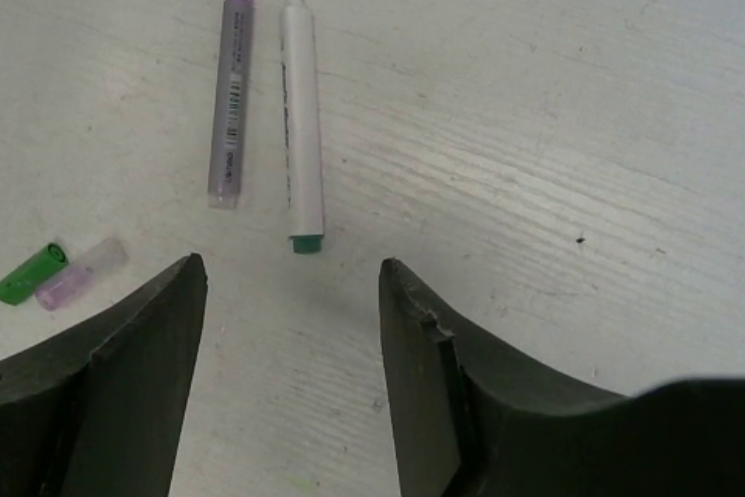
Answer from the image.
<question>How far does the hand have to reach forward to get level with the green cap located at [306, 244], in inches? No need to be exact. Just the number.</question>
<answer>2</answer>
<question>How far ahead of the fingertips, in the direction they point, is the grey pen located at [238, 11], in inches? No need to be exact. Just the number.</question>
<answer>5</answer>
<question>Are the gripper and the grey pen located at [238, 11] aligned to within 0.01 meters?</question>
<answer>no</answer>
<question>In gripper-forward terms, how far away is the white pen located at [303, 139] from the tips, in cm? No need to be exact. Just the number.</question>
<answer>8</answer>
